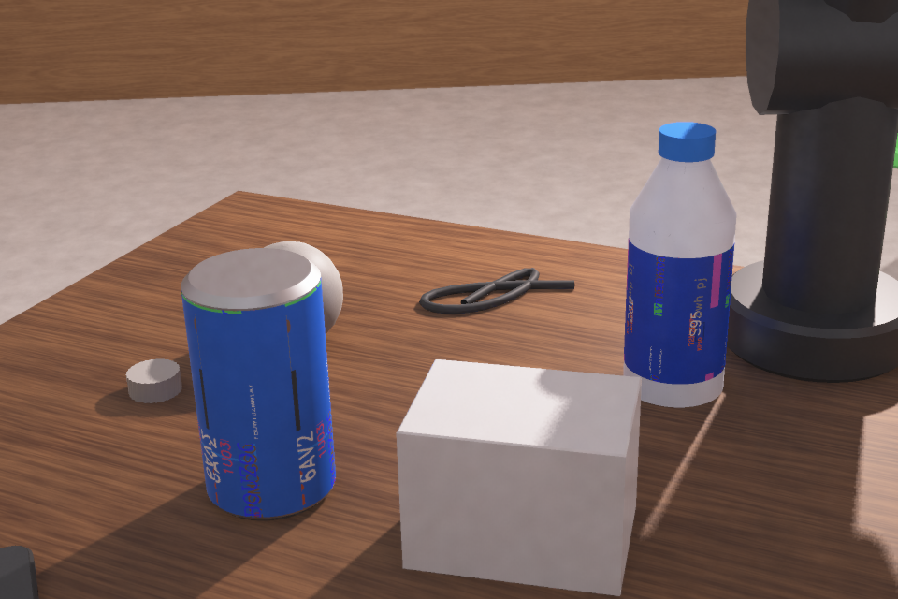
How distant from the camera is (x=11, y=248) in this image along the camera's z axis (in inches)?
107.96

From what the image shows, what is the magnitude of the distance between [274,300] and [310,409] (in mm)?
63

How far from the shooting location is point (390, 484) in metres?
0.642

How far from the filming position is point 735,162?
10.321 ft

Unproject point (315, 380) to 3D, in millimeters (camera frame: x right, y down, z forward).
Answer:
(-64, 39, 597)

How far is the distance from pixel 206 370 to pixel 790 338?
0.340m

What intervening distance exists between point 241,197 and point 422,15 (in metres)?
2.832

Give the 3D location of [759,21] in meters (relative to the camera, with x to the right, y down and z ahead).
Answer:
(0.175, -0.157, 0.702)

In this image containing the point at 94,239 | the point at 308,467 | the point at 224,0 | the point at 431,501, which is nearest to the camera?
the point at 431,501

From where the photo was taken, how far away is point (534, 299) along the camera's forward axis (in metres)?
0.841

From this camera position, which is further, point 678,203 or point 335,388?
point 335,388

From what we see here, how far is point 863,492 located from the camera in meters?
0.624

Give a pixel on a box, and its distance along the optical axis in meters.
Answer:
(520, 475), 0.540 meters

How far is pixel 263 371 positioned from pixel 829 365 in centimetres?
33.8

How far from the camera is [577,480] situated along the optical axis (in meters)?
0.534

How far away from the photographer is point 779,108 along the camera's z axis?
2.246ft

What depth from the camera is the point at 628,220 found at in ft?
9.194

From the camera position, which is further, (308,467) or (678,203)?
(678,203)
